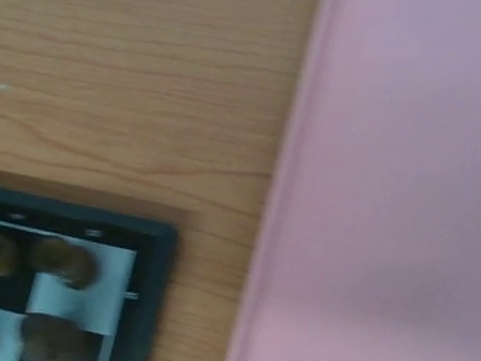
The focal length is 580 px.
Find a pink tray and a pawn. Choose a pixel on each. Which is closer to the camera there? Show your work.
Pink tray: at (452, 341), depth ≈ 21.7 cm
Pawn: at (57, 257), depth ≈ 18.9 cm
Comparison: 18.9 < 21.7
Closer: pawn
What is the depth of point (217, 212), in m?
0.234
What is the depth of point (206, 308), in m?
0.228
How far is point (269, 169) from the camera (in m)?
0.236
